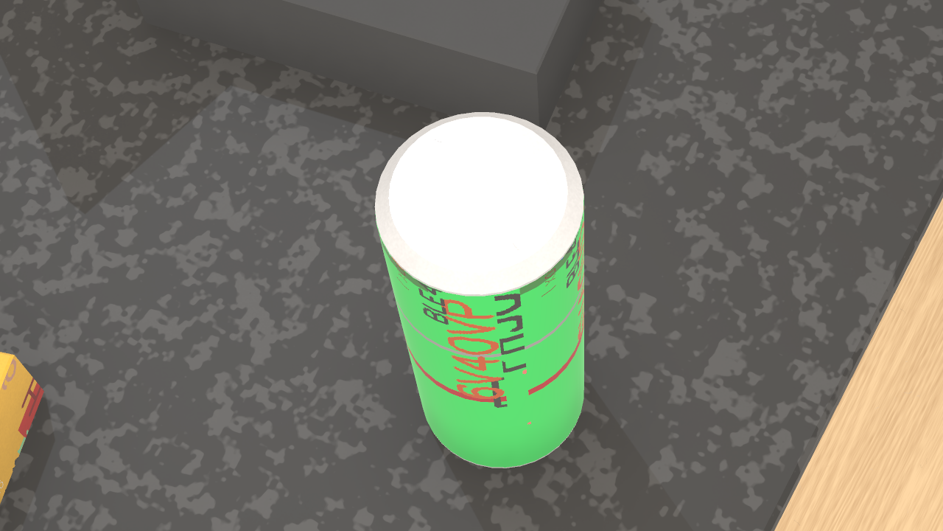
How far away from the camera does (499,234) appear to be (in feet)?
1.23

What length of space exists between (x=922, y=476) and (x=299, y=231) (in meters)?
0.83

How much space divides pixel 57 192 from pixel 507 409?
20.4 cm

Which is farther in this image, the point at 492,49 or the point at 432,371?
the point at 492,49

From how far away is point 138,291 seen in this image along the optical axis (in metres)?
0.53

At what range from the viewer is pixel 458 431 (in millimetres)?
464

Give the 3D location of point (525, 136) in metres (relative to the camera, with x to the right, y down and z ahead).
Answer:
(0.014, -0.033, 0.388)

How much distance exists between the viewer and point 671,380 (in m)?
0.50

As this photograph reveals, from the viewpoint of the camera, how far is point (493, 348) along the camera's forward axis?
401 millimetres

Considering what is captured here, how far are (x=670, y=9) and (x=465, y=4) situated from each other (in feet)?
0.29

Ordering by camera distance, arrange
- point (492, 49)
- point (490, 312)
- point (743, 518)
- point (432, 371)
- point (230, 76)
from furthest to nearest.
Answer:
point (230, 76) → point (492, 49) → point (743, 518) → point (432, 371) → point (490, 312)

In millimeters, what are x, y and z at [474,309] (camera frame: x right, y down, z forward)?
(1, 11, 380)

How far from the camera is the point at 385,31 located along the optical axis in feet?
1.70

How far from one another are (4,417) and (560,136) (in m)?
0.21

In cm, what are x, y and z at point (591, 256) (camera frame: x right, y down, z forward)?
(4.1, -0.3, 52.2)

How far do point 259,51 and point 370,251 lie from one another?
93mm

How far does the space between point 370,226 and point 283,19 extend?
0.08m

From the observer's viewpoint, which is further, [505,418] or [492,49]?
[492,49]

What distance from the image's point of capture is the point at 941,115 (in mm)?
538

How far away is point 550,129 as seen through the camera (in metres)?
0.55

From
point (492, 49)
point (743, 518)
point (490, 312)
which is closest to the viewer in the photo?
point (490, 312)

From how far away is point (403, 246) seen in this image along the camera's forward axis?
0.38m
